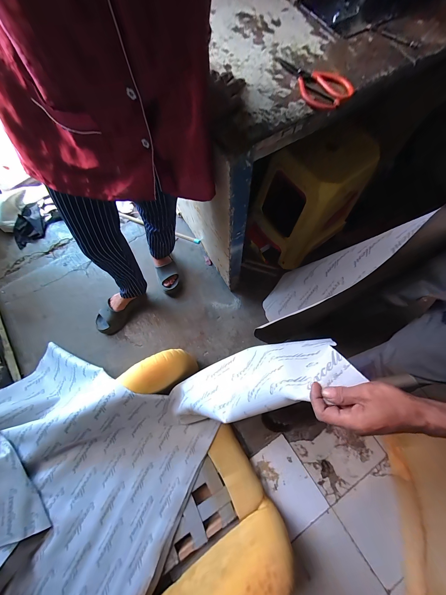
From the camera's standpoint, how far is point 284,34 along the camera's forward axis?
54.4 centimetres

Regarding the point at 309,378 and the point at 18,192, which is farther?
the point at 18,192

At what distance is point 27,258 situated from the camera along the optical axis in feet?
4.128

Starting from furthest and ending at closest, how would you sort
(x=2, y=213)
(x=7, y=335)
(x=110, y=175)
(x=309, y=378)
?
(x=2, y=213) > (x=7, y=335) > (x=110, y=175) > (x=309, y=378)

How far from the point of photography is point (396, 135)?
84.0cm

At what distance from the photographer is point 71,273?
1.115 meters

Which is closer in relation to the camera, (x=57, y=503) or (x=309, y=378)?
(x=309, y=378)

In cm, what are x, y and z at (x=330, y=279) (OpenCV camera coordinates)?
(32.9, -5.6, 72.2)

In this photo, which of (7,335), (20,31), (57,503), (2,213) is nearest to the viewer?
(20,31)

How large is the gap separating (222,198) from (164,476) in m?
0.924

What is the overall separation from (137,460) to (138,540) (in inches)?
8.53

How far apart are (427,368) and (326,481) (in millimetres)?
665

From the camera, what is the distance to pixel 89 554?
0.713 metres

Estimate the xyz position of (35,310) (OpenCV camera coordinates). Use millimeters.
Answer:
(-851, 60, 1069)

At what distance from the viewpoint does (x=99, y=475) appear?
2.591ft

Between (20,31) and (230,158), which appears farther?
(230,158)

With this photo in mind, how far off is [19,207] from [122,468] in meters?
1.400

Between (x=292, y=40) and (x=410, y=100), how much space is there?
470mm

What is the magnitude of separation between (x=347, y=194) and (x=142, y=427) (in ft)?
3.568

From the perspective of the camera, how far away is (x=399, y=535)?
0.821 metres

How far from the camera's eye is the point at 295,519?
2.801 feet

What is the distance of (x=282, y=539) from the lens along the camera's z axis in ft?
2.256

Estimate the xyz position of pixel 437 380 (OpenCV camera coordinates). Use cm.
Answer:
(48.1, 18.7, 53.0)
